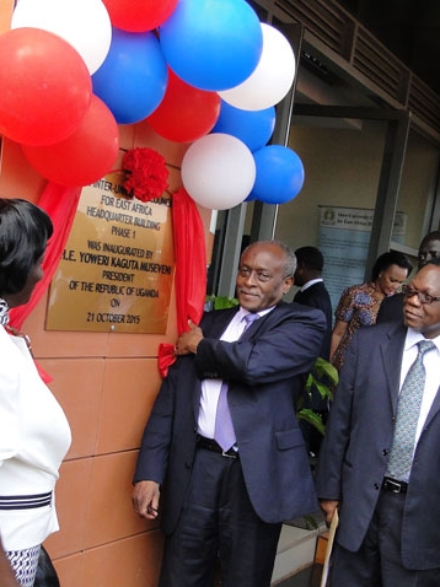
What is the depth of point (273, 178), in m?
2.85
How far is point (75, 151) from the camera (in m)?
2.01
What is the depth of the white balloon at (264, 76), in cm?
239.6
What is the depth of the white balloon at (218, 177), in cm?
262.9
